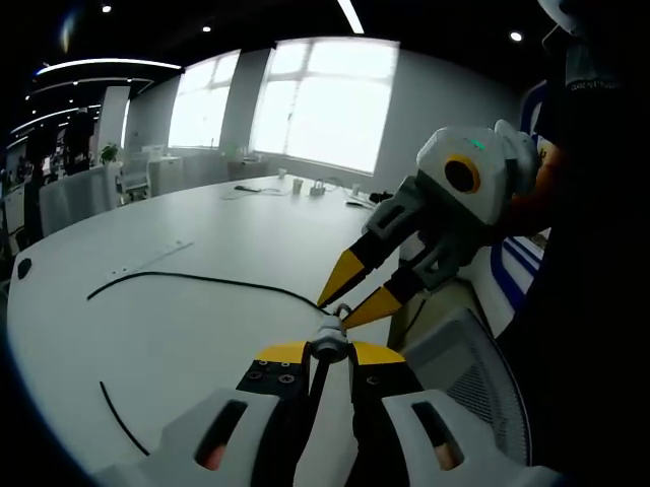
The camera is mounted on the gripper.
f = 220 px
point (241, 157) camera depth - 2.5 meters
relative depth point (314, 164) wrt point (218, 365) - 2.2 meters
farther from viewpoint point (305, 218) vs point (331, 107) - point (331, 107)
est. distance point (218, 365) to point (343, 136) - 2.5 meters
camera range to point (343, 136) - 2.3 meters
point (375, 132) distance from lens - 2.2 meters
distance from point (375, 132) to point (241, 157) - 1.7 meters
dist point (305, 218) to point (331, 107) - 2.0 meters
